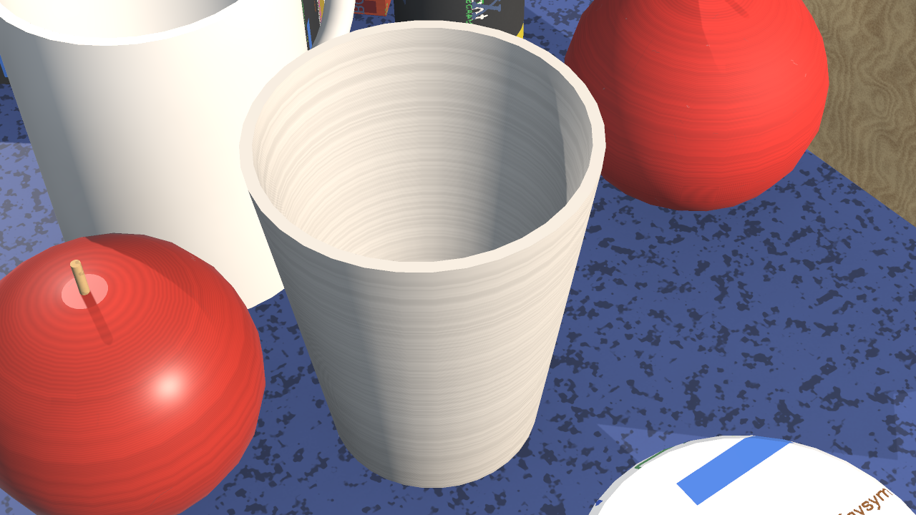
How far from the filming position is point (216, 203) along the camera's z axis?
0.381 meters

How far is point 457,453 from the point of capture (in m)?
0.358

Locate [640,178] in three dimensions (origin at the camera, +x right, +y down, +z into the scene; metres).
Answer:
(0.055, -0.024, 0.409)

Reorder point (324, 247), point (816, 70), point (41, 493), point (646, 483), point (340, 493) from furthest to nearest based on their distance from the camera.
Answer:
point (816, 70)
point (340, 493)
point (41, 493)
point (324, 247)
point (646, 483)

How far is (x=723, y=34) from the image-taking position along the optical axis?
38.9 centimetres

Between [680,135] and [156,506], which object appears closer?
[156,506]

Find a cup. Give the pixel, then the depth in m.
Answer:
(426,189), 0.375 m

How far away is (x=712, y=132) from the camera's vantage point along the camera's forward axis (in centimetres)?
39.1

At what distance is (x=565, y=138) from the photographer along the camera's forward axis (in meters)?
0.335

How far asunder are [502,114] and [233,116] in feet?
0.238

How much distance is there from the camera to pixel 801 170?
1.491ft

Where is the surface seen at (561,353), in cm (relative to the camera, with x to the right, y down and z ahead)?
(3.1, 2.9, 40.4)

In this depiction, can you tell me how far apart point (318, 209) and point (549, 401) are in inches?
3.57

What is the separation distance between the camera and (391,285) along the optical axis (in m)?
0.292

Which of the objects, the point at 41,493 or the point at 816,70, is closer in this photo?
the point at 41,493

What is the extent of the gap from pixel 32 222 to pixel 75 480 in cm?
14.5

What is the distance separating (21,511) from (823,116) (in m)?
0.431

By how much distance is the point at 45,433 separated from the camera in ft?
1.044
